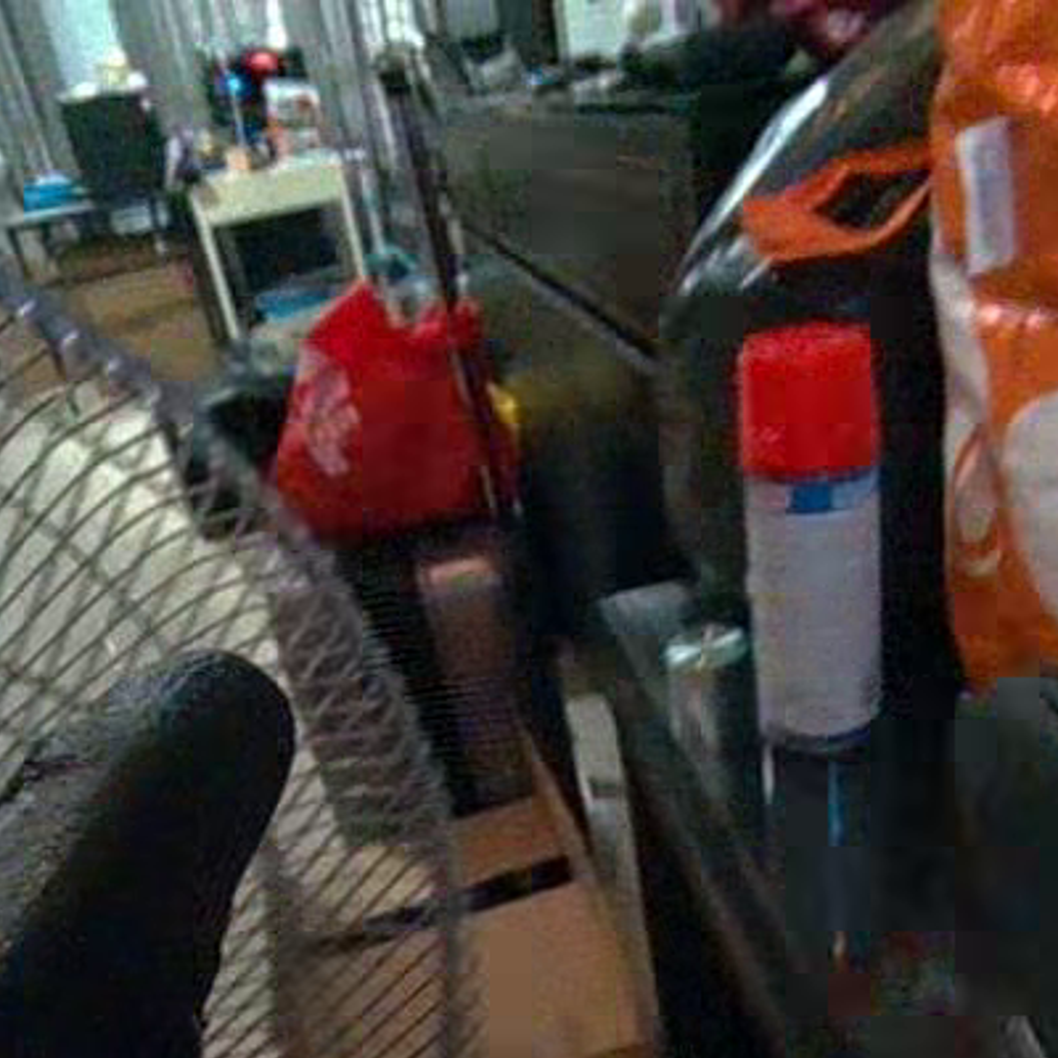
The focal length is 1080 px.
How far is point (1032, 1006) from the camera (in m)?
0.089
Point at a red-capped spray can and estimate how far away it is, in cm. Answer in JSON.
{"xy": [805, 376], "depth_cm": 45.4}
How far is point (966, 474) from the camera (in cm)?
46.8
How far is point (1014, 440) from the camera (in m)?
0.416
